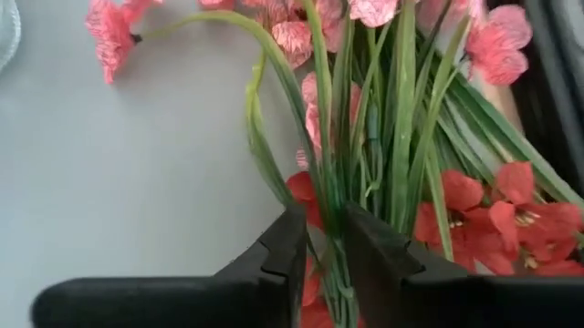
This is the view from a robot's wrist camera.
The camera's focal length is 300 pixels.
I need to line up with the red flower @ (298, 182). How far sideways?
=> 8 mm left
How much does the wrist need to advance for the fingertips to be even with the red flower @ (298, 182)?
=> 12 mm
